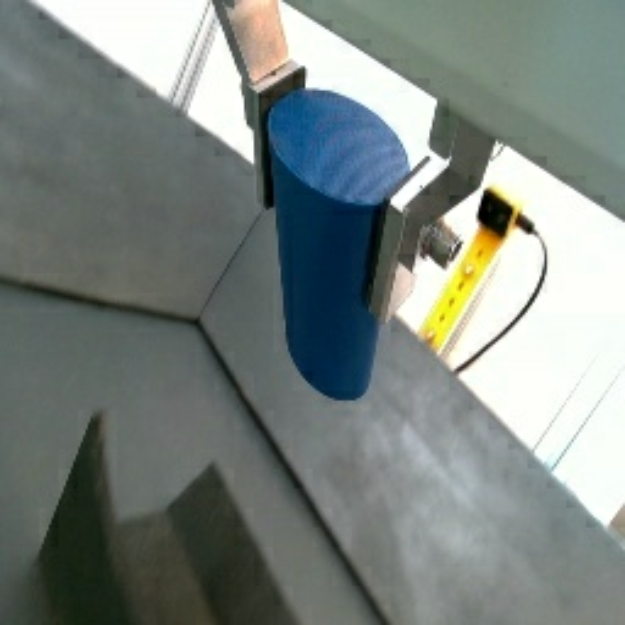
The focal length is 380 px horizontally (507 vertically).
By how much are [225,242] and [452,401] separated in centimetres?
33.4

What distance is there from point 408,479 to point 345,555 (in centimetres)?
8.4

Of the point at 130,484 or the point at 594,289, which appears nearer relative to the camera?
the point at 130,484

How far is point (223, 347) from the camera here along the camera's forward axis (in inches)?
18.44

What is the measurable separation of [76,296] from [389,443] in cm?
33.5

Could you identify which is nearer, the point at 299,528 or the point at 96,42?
the point at 299,528

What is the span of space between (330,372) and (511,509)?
299 millimetres

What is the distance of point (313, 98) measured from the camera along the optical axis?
139 millimetres

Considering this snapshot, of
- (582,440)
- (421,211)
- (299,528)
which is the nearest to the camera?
(421,211)

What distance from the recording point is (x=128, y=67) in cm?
89.7

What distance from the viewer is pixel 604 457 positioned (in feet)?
1.336

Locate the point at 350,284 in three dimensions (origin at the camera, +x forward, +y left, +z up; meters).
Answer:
(0.130, -0.015, 0.008)

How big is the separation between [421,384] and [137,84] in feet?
1.383

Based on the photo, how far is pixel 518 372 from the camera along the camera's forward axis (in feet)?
1.603

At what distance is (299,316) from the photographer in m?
0.148

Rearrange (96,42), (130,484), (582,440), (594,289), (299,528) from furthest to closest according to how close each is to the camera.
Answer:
(96,42) → (594,289) → (582,440) → (299,528) → (130,484)

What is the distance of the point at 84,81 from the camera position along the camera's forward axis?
0.395m

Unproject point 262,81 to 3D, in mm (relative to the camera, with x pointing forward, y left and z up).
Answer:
(134, 15, 62)

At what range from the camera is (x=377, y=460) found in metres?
0.388

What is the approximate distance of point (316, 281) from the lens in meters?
0.132

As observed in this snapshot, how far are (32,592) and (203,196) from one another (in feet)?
1.283

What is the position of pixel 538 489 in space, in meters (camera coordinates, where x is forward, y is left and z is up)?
(0.370, -0.228, -0.128)

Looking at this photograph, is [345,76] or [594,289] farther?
[345,76]
